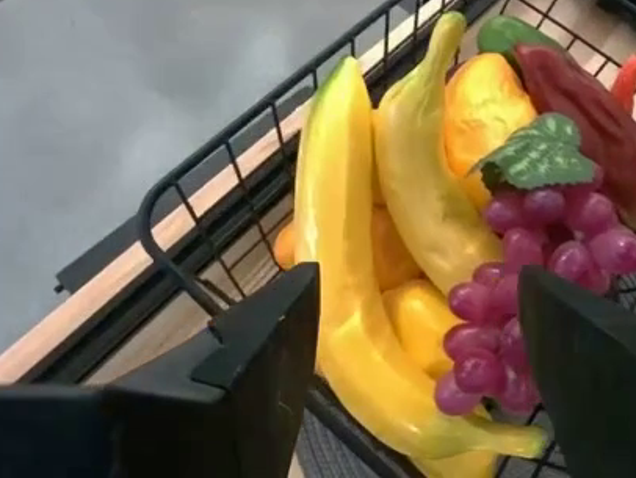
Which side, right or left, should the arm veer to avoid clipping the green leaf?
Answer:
left
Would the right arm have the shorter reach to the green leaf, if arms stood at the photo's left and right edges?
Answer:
yes
